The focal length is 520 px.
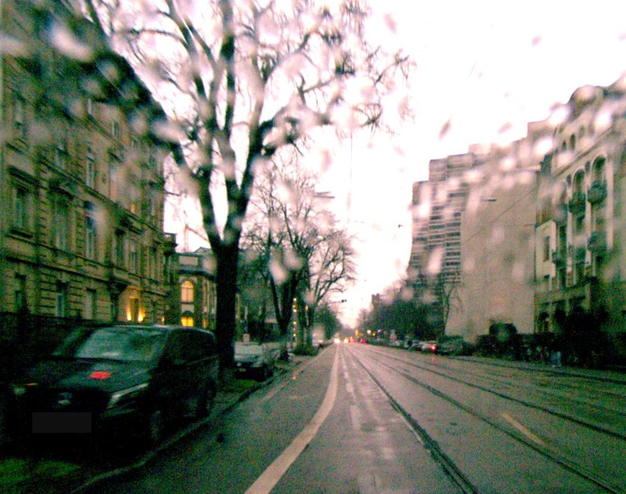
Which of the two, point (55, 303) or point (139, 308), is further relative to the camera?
point (139, 308)

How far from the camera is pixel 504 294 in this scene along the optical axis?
60.3 metres

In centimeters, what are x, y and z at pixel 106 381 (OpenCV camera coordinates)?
(-280, 190, 739)

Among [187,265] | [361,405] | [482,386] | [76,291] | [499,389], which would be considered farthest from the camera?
[187,265]

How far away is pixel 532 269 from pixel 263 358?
1630 inches

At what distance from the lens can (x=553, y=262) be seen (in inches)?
1707

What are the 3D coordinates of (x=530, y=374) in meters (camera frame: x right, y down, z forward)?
(9.83, 5.65, 21.58)

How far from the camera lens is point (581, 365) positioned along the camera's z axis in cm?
2431

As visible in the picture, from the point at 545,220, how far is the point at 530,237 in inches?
316

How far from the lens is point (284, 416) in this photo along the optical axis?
11.0 meters

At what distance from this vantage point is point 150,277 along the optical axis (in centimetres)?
3850

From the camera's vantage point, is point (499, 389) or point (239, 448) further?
point (499, 389)

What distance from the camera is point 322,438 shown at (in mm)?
8285

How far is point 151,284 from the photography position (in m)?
38.7

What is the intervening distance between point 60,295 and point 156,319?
1287 centimetres

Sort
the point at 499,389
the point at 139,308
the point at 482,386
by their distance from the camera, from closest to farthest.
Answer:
the point at 499,389 < the point at 482,386 < the point at 139,308

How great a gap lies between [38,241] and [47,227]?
111 cm

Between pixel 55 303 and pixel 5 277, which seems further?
pixel 55 303

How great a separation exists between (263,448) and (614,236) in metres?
32.3

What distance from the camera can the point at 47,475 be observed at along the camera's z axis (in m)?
6.22

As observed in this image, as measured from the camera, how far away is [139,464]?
720cm

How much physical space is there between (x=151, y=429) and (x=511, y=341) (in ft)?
109

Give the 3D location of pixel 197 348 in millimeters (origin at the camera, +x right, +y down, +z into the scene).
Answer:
(-2213, 2036, 10350)
